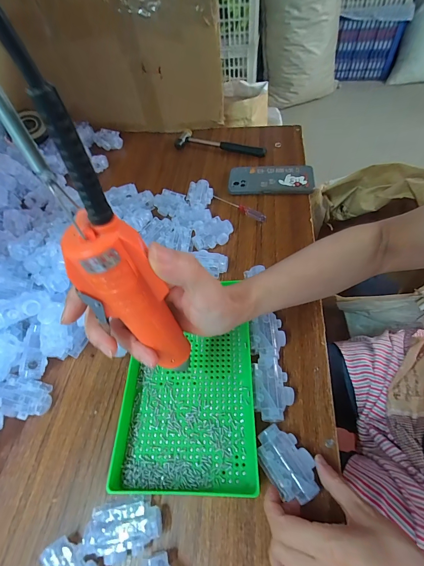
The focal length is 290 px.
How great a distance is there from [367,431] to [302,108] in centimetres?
202.1

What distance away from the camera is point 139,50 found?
22.55 inches

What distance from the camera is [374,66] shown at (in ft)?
5.981

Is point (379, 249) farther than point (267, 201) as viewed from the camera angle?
No

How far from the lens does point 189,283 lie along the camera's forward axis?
0.187 meters

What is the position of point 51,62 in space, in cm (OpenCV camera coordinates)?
(-34.1, -46.8, 61.4)

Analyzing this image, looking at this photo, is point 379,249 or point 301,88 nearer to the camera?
point 379,249

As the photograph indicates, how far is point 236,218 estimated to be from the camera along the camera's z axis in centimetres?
53.2

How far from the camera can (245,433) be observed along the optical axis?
0.319m

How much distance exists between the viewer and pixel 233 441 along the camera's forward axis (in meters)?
0.316

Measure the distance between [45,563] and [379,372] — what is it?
1.504 feet

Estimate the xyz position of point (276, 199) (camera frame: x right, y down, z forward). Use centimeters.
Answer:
(12.0, -15.6, 54.0)

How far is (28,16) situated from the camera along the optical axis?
21.68 inches

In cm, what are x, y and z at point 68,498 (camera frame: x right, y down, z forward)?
(-15.4, 23.2, 31.2)

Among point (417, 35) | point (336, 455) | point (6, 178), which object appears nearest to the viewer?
point (336, 455)

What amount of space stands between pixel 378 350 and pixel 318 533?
301 millimetres

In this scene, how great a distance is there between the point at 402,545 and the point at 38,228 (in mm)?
616

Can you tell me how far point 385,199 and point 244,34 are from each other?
150.5cm

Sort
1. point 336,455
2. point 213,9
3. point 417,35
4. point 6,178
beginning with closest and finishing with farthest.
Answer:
point 336,455 < point 213,9 < point 6,178 < point 417,35

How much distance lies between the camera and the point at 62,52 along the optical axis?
59.1cm

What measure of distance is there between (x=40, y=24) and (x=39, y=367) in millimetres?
643

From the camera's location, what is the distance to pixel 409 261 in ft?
1.078
